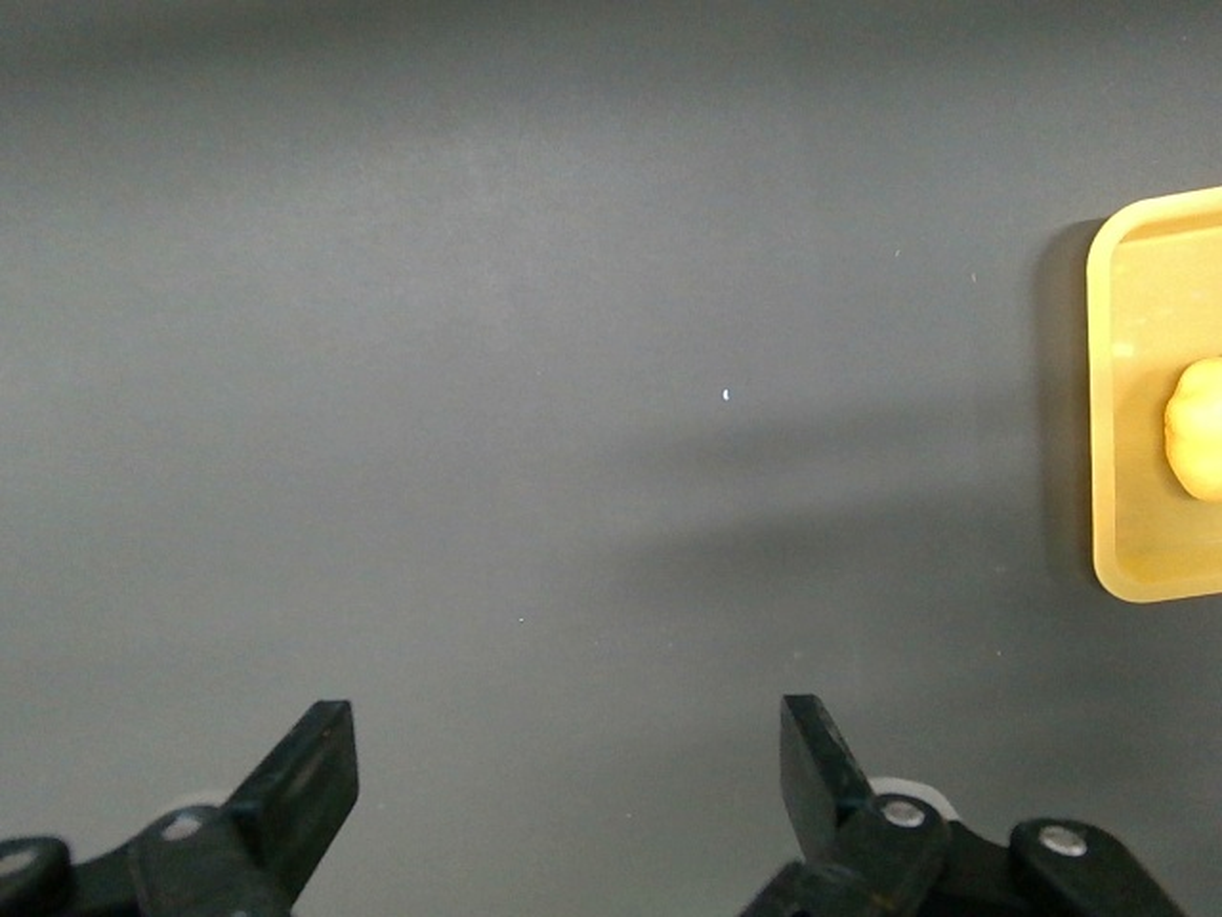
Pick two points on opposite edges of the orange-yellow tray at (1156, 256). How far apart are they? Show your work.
Real size ≈ 26.4 cm
Edge pixels: (1154, 199), (1154, 600)
Apparent size = 600 − 199 = 401 px
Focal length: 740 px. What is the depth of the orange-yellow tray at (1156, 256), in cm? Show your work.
Depth = focal length × real size ÷ apparent size = 740 × 26.4 ÷ 401 = 48.7 cm
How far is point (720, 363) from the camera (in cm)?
50.0
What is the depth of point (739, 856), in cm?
58.2
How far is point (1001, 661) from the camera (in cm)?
54.2
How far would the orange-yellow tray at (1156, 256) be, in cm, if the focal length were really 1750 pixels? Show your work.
Depth = focal length × real size ÷ apparent size = 1750 × 26.4 ÷ 401 = 115.2 cm
